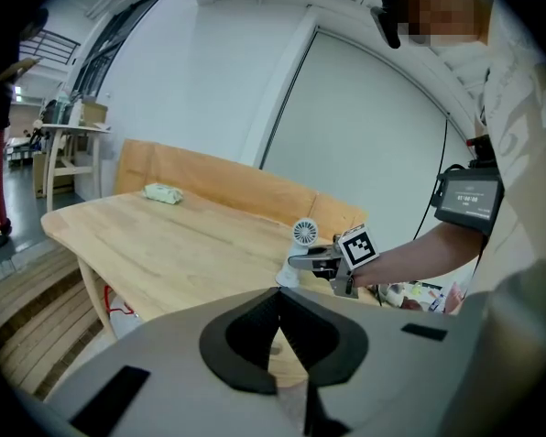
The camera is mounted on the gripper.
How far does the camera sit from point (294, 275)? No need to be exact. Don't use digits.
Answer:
thirty-three centimetres
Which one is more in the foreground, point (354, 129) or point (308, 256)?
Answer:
point (308, 256)
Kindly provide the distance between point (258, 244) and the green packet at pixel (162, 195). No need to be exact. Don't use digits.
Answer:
forty-eight centimetres
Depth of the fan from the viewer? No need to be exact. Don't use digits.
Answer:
thirty centimetres
